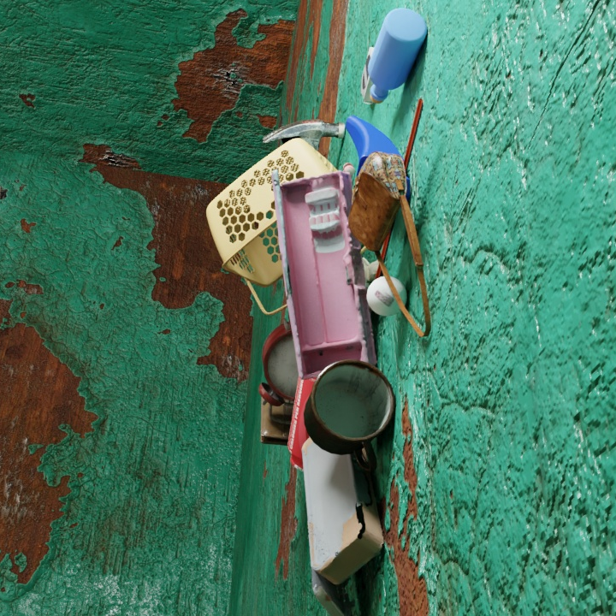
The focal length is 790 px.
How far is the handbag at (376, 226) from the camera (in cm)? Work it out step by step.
Endpoints: (385, 152), (420, 337)
Real span: about 17.8 cm
Span in the image = sqrt((420 - 385)^2 + (337 - 152)^2) = 188 px
Distance = focal length * real span / span in the image = 790 * 17.8 / 188 = 74.8 cm
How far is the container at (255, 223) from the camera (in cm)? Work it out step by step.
Endpoints: (222, 266), (328, 160)
Real span: about 19.3 cm
Span in the image = sqrt((328 - 222)^2 + (266 - 160)^2) = 150 px
Distance = focal length * real span / span in the image = 790 * 19.3 / 150 = 101.6 cm
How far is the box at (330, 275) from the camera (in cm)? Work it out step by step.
Endpoints: (279, 174), (308, 378)
Real span: about 22.8 cm
Span in the image = sqrt((308 - 279)^2 + (378 - 174)^2) = 206 px
Distance = focal length * real span / span in the image = 790 * 22.8 / 206 = 87.4 cm
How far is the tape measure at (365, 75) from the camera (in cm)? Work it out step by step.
Endpoints: (369, 46), (373, 104)
Real span: about 8.1 cm
Span in the image = sqrt((373 - 369)^2 + (104 - 46)^2) = 58 px
Distance = focal length * real span / span in the image = 790 * 8.1 / 58 = 110.3 cm
